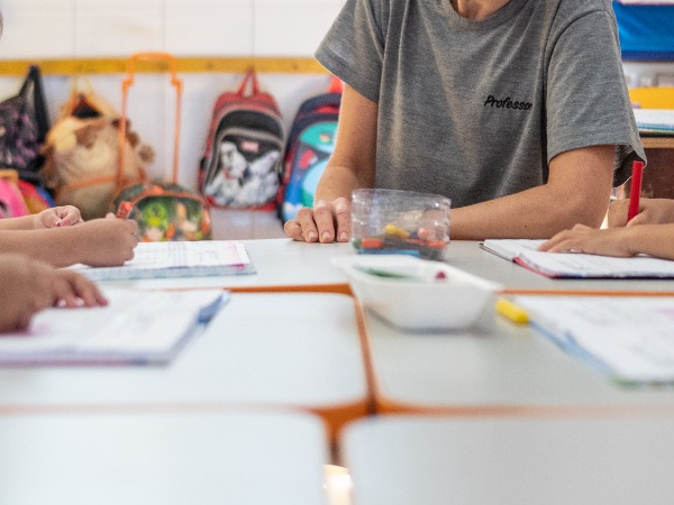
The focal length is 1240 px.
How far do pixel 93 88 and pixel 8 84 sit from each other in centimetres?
25

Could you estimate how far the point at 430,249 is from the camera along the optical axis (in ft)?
4.62

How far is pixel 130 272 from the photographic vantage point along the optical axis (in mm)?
1268

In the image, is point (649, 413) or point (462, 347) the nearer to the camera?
point (649, 413)

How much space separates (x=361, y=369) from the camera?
74cm

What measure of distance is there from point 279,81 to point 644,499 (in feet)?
10.8

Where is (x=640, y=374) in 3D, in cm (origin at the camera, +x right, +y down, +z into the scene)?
(17, 7, 69)

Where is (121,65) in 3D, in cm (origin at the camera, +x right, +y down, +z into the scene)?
(-64, -56, 370)

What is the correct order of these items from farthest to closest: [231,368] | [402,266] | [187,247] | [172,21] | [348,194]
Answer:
[172,21]
[348,194]
[187,247]
[402,266]
[231,368]

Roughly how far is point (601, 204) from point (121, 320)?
0.93 meters

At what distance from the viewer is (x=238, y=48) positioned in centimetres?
371

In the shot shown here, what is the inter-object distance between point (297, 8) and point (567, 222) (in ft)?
7.27

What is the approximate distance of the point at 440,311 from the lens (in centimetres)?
86

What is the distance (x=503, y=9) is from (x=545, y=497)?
1.45 metres

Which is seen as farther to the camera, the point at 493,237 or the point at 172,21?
the point at 172,21

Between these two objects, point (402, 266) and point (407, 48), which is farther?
point (407, 48)

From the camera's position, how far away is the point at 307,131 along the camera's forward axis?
3.55 m

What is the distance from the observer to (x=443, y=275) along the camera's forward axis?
909 mm

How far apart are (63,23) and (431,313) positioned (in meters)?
3.06

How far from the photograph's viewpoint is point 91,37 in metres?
3.71

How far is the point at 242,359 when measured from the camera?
2.56 ft

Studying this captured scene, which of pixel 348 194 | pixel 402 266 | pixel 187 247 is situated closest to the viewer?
pixel 402 266

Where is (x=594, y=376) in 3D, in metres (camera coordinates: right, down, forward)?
(0.15, 0.07, 0.72)
